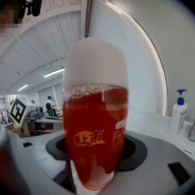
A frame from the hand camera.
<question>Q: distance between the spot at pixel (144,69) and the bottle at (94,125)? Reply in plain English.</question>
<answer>The real-world distance between the spot at pixel (144,69) and the bottle at (94,125) is approximately 18in.</answer>
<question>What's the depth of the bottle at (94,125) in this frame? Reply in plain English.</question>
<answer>In this image, the depth of the bottle at (94,125) is roughly 2in.</answer>
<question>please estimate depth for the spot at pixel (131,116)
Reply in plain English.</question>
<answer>From the viewpoint of this photo, the spot at pixel (131,116) is 17in away.</answer>
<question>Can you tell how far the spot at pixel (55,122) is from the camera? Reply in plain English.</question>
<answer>The spot at pixel (55,122) is at a depth of 5in.</answer>
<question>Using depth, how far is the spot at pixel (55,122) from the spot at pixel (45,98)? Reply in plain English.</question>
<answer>The spot at pixel (45,98) lies at a distance from the spot at pixel (55,122) of about 178in.</answer>
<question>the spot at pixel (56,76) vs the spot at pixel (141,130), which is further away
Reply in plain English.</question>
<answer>Of the spot at pixel (56,76) and the spot at pixel (141,130), the one farther from the camera is the spot at pixel (56,76).</answer>
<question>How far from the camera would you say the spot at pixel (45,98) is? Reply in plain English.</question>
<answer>From where the picture was taken, the spot at pixel (45,98) is about 122in away.</answer>
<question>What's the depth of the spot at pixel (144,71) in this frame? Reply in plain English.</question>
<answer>The camera is separated from the spot at pixel (144,71) by 12in.</answer>
